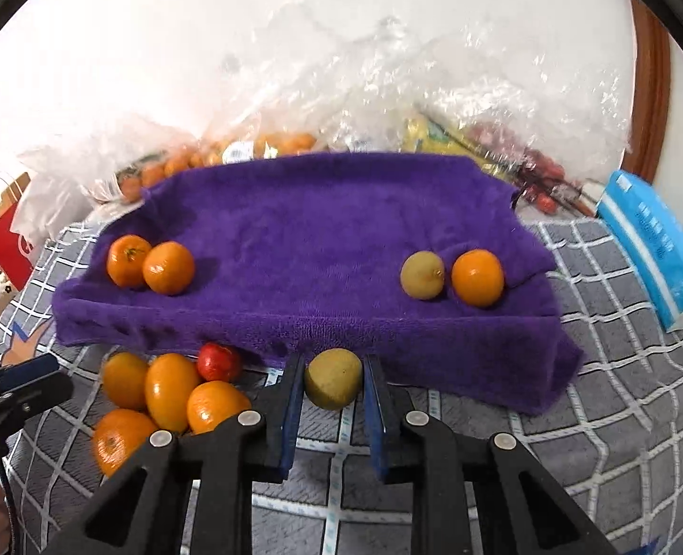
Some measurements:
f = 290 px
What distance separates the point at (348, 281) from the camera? about 19.0 cm
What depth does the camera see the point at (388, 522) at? about 8.7 cm
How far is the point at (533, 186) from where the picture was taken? about 24.8 cm
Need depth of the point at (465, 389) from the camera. about 12.8 cm
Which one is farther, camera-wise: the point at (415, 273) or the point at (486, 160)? the point at (486, 160)
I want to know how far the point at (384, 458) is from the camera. about 6.4 cm
